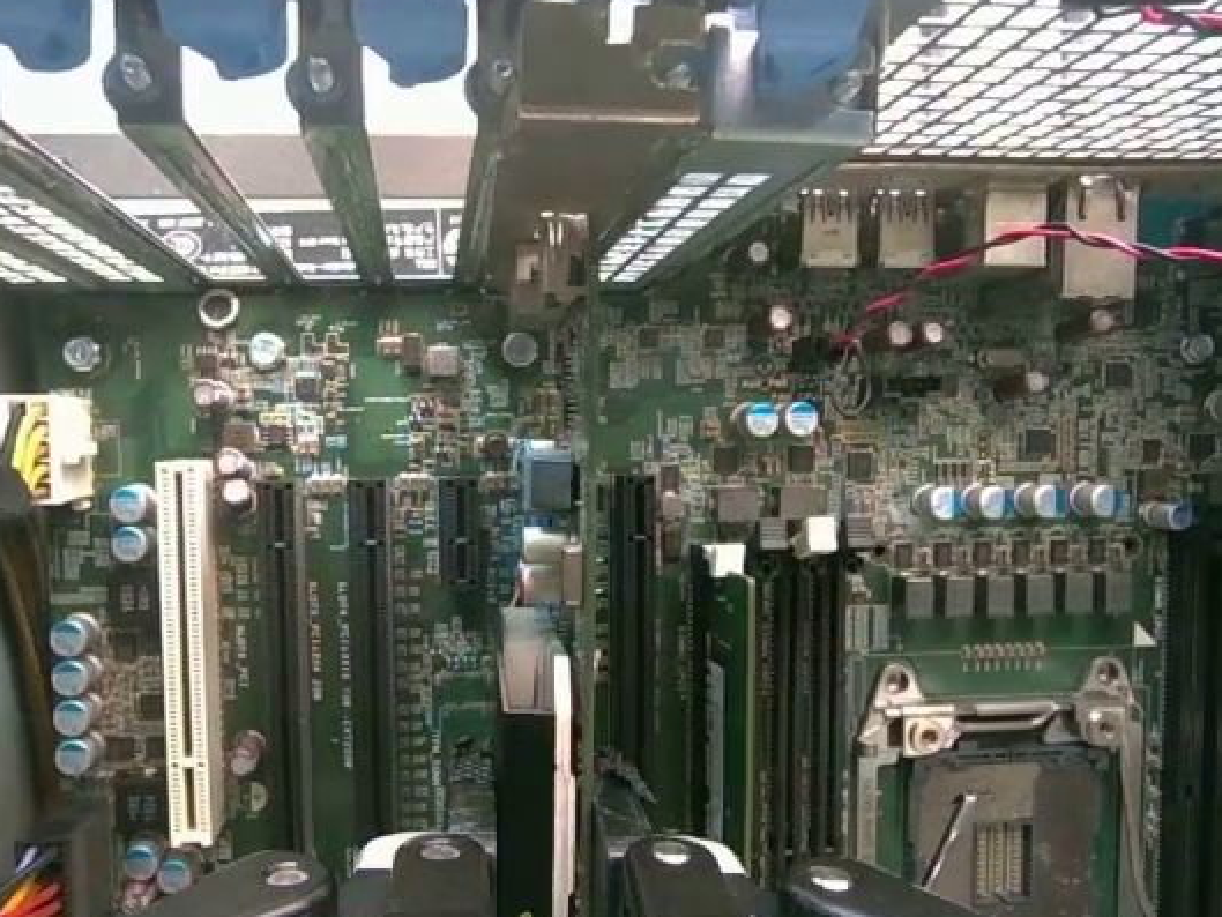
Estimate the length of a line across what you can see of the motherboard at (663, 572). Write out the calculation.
Real size ≈ 27.5 cm
Edge pixels: (53, 530), (1168, 608)
Size in the image = √((1168 - 53)² + (608 - 530)²) = 1118 px
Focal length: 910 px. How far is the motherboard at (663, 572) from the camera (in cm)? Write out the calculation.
Distance from the camera = focal length × real size / size in the image = 910 × 27.5 / 1118 = 22.4 cm
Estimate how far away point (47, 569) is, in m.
0.21
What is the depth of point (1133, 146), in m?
0.18
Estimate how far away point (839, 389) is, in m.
0.22
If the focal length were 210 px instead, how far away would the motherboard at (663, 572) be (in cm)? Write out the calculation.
Distance from the camera = focal length × real size / size in the image = 210 × 27.5 / 1118 = 5.2 cm
